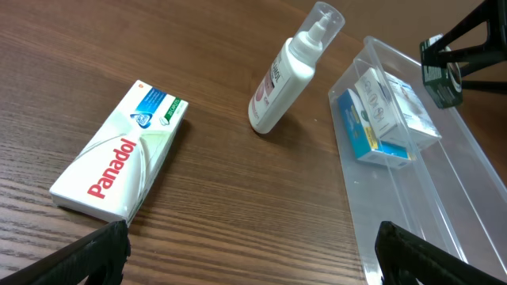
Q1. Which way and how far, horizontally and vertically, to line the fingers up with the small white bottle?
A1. The move is 3.2 centimetres right and 2.4 centimetres up.

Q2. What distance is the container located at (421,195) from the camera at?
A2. It's roughly 21.4 centimetres from the lens.

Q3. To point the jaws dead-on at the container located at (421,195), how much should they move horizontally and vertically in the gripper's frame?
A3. Aligning the claw with the container located at (421,195) in gripper coordinates takes 14.1 centimetres right and 6.1 centimetres down.

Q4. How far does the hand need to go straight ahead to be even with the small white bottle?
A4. 16.6 centimetres.

